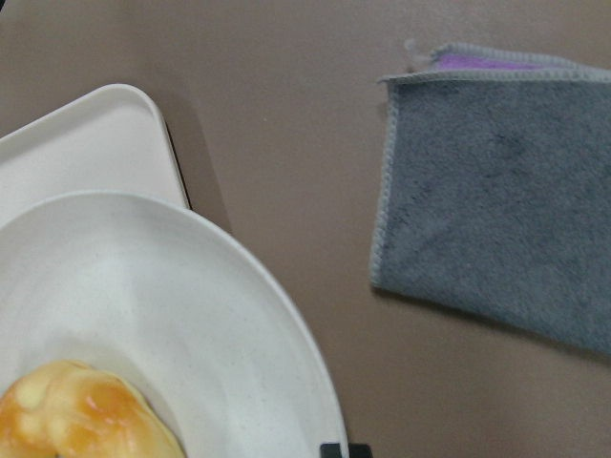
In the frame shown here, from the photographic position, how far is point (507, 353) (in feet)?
0.698

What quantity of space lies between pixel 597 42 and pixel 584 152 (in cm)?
5.5

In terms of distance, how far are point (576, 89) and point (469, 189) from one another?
6.7 cm

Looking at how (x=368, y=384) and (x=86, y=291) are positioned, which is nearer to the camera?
(x=86, y=291)

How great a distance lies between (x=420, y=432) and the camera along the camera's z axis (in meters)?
0.222

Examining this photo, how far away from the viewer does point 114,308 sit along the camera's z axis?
0.674 ft

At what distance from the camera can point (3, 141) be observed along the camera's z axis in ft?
0.945

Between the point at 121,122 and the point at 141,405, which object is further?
the point at 121,122

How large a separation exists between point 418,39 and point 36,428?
0.257m

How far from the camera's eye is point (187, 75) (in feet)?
0.894

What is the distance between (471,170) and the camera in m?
0.219

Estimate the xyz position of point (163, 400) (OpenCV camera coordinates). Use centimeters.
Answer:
(-6.5, 7.9, 20.1)

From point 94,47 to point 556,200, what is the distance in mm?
294

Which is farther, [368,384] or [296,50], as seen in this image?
[296,50]

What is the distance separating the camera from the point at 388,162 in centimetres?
23.3

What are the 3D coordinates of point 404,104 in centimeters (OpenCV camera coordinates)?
(5.1, -6.5, 23.3)

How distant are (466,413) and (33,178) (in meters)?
0.295

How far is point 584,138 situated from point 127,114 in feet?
0.841

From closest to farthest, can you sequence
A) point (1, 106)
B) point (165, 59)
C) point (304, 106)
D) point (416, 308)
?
point (416, 308) < point (304, 106) < point (165, 59) < point (1, 106)

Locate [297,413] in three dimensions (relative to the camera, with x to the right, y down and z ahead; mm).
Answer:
(-4, 73, 174)

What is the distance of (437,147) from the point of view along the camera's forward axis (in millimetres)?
226

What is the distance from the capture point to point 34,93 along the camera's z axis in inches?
11.99

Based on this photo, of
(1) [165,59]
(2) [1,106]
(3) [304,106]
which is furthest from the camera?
(2) [1,106]
